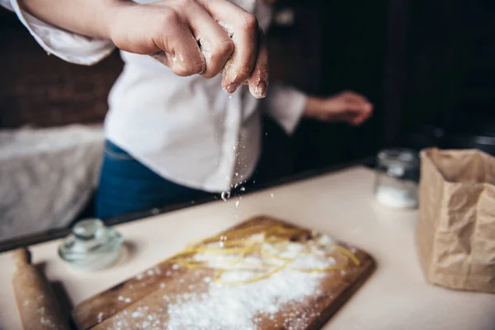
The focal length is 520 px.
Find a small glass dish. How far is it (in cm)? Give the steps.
Position in the image: (91, 246)
Opposite edges: (58, 252), (123, 240)
Apparent size = √((123 − 58)² + (252 − 240)²) = 66 px
Actual size ≈ 9.5 cm
Depth = focal length × actual size ÷ apparent size = 520 × 9.5 ÷ 66 = 74.8 cm
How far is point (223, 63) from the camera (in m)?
0.583
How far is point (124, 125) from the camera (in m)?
0.969
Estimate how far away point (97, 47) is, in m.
0.730
